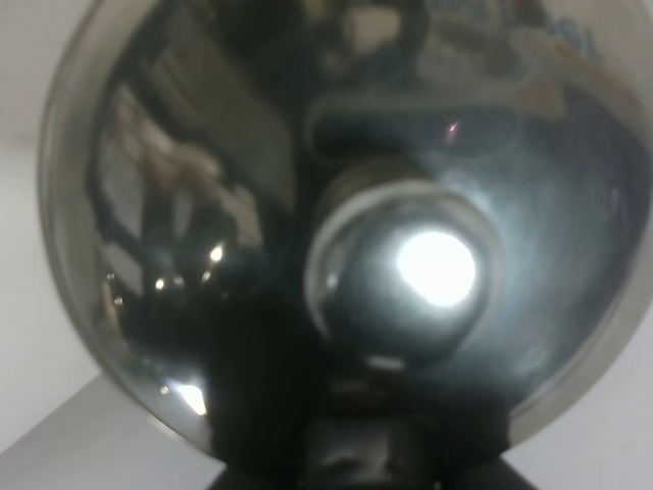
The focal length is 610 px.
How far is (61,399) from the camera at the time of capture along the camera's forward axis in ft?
1.44

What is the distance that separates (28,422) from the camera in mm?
435

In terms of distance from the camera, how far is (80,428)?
49.6 centimetres

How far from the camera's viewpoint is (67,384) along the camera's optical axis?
0.42 metres

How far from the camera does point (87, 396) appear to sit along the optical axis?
1.519 ft

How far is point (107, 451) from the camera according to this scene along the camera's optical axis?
496 mm

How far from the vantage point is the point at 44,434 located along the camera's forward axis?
1.578 ft

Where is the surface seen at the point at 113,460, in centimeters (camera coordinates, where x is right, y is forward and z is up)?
(-16.8, 49.3, -16.8)

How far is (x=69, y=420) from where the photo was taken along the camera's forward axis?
19.05 inches
